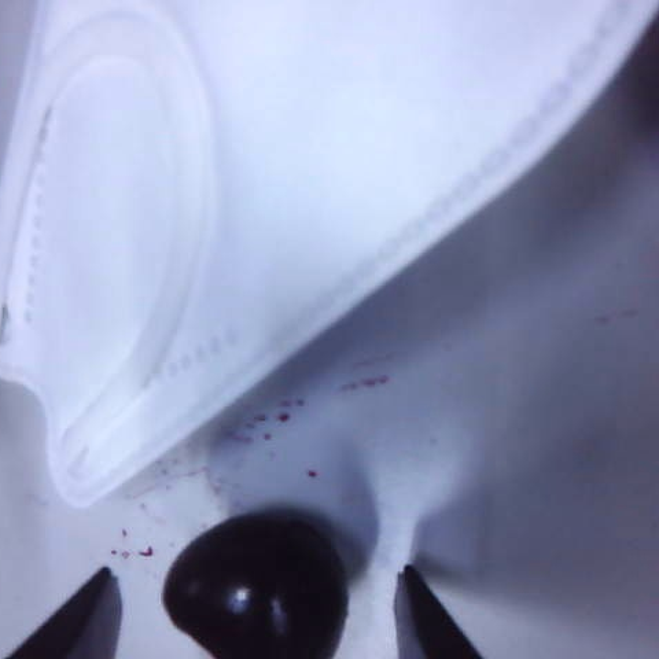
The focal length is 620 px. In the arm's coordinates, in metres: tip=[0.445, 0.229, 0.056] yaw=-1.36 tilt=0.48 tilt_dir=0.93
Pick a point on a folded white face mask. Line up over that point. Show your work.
Folded white face mask: at (323, 192)
Going straight down, the gripper lands at: (267, 559)
Offset right in the image ≈ 0.013 m
Offset up in the image ≈ 0.057 m
Image right, in the arm's axes = (cos(yaw), sin(yaw)) = (cos(-1.36), sin(-1.36)) = (0.209, -0.978)
Image up, in the arm's axes = (-sin(yaw), cos(yaw)) = (0.978, 0.209)
Move = offset right × image right + offset up × image up = 0.013 × (0.209, -0.978) + 0.057 × (0.978, 0.209) = (0.058, -0.001) m
Goal = tip + move = (0.445, 0.229) + (0.058, -0.001) = (0.503, 0.228) m
Length of the move = √(0.058² + (-0.001)²) = 0.058 m
Lined up before the move (within 0.02 m)? 0.058 ≥ 0.02, so no
